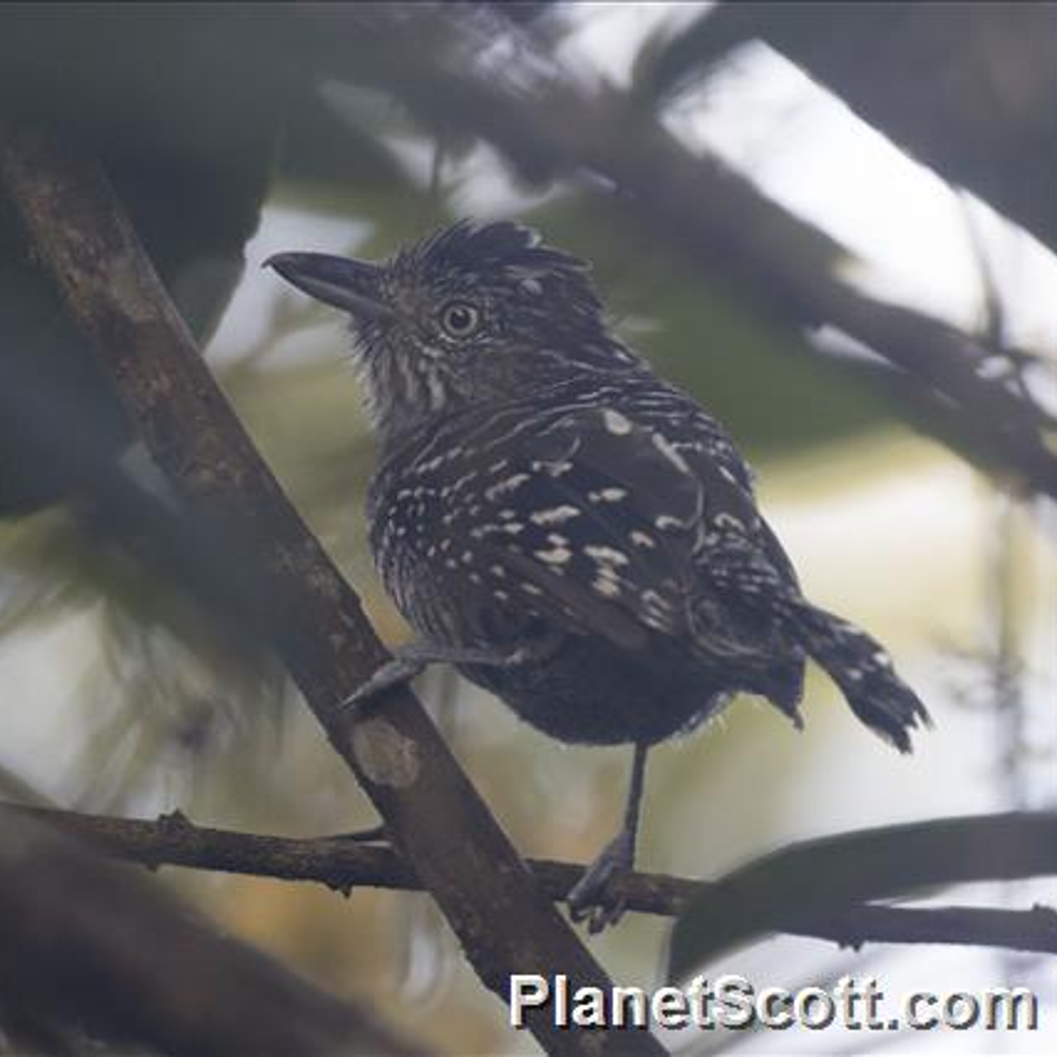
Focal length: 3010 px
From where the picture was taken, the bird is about 55 cm away.
